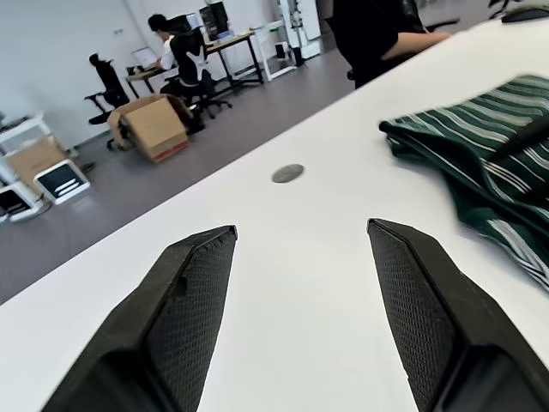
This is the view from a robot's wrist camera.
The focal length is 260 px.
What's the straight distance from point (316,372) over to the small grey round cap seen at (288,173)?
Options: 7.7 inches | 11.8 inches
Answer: 11.8 inches
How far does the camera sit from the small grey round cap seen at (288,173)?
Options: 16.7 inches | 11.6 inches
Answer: 16.7 inches
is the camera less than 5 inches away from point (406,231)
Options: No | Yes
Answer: Yes
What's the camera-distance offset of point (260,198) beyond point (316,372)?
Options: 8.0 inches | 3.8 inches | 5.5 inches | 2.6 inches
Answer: 8.0 inches
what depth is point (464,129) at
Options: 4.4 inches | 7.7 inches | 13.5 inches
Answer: 13.5 inches
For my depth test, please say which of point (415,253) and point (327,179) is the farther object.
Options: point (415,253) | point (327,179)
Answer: point (327,179)
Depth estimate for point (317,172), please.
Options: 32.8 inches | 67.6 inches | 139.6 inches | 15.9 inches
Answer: 15.9 inches
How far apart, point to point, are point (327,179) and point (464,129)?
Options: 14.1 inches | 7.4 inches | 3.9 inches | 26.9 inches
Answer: 7.4 inches
